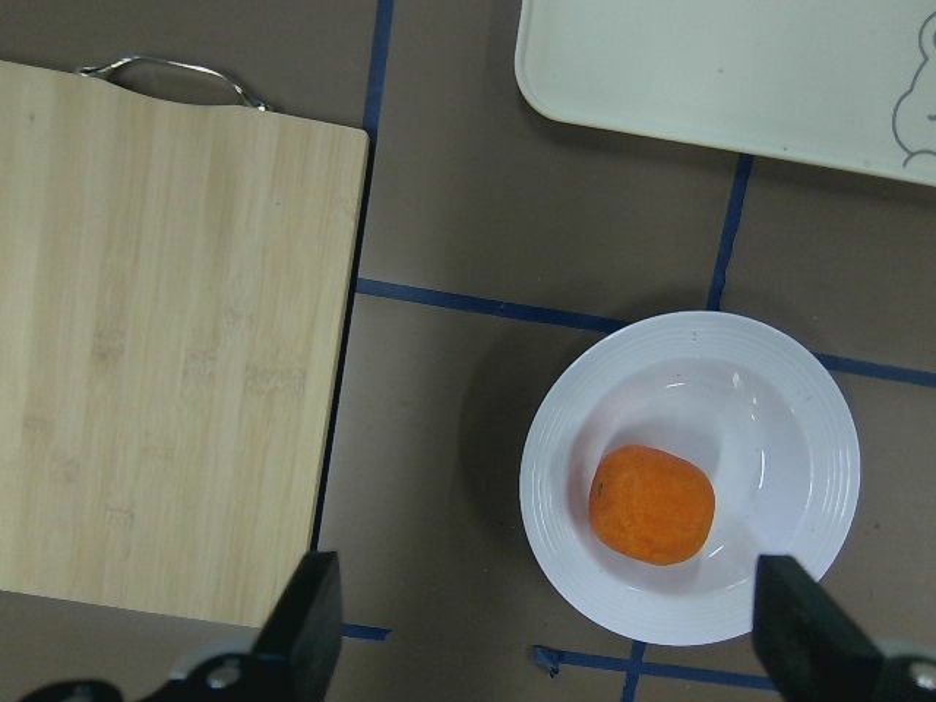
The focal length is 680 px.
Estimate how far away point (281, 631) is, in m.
0.118
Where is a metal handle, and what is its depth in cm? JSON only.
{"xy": [95, 72], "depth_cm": 40.8}
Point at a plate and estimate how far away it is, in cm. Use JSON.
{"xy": [712, 388], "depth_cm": 44.9}
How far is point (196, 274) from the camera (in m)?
0.423
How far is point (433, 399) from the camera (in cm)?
45.2
